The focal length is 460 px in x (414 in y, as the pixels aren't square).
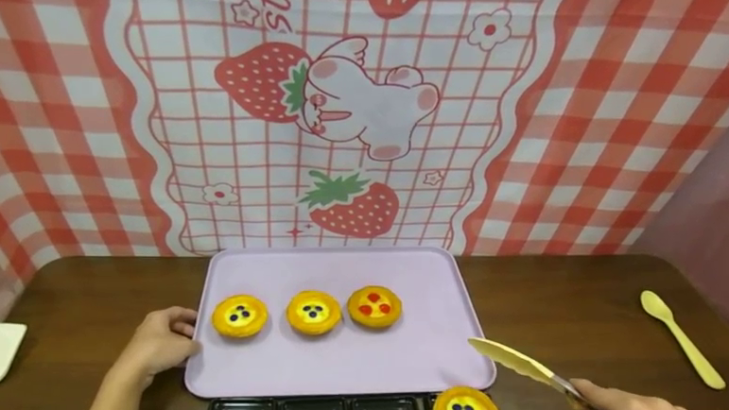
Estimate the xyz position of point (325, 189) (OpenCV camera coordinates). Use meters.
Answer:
(-0.055, -0.024, 0.625)

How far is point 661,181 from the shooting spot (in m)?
0.68

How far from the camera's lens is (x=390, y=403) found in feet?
1.72

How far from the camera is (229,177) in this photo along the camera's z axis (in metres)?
0.59

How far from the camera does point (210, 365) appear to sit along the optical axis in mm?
537

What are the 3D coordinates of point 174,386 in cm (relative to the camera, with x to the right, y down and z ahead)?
(-22.7, 24.0, 51.5)

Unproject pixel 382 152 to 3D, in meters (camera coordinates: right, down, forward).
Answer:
(0.022, -0.073, 0.582)

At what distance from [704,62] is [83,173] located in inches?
29.77

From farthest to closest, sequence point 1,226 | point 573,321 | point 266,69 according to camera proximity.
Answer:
point 573,321 → point 1,226 → point 266,69

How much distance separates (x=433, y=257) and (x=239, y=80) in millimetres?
410

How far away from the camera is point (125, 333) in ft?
1.90

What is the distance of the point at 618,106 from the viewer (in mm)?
600

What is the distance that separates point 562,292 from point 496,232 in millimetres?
134

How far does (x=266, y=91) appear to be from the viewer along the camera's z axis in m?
0.51

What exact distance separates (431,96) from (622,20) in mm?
215

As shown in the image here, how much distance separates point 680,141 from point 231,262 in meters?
0.64

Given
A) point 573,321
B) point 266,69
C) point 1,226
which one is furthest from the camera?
point 573,321

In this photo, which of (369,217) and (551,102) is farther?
(369,217)

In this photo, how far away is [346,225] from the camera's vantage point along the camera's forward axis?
0.69 meters

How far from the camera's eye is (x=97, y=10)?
0.42 metres

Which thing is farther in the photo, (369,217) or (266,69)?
(369,217)

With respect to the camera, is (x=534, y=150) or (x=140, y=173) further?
(x=534, y=150)

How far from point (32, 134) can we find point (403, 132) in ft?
1.44
